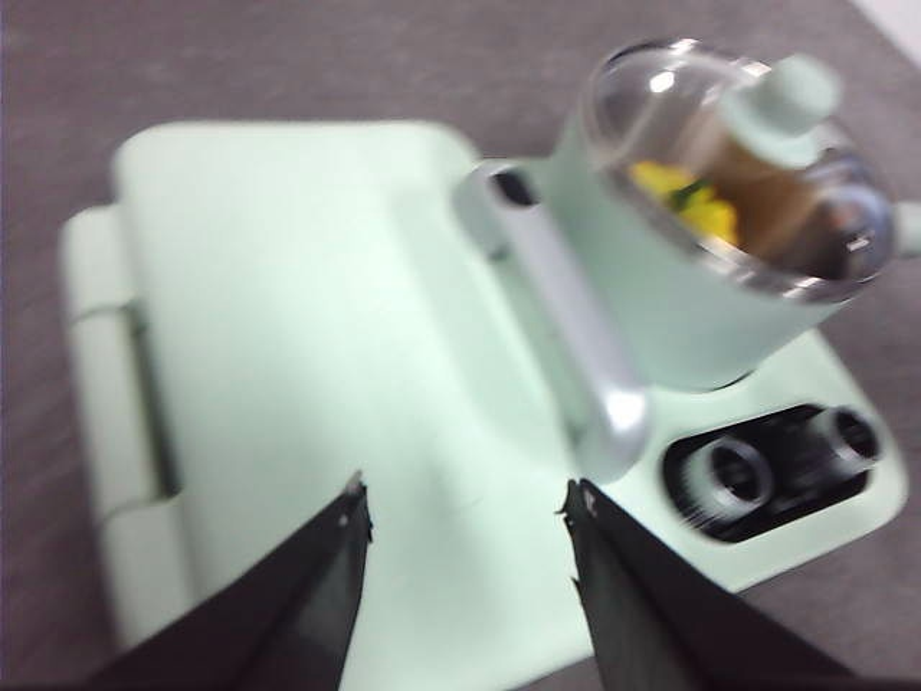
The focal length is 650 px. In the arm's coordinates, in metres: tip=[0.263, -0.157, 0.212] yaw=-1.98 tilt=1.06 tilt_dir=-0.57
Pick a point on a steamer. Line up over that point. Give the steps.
Steamer: at (677, 308)
Where the gripper would land: (385, 643)
Gap right in the image ≈ 0.112 m
Gap up in the image ≈ 0.137 m
Image right, in the arm's axes = (cos(yaw), sin(yaw)) = (cos(-1.98), sin(-1.98)) = (-0.398, -0.917)
Image up, in the arm's axes = (-sin(yaw), cos(yaw)) = (0.917, -0.398)
Move = gap right × image right + gap up × image up = 0.112 × (-0.398, -0.917) + 0.137 × (0.917, -0.398) = (0.081, -0.157) m
Goal = tip + move = (0.263, -0.157) + (0.081, -0.157) = (0.344, -0.314) m
Length of the move = √(0.081² + (-0.157)²) = 0.177 m
Lined up before moving (within 0.02 m)? 0.177 ≥ 0.02, so no
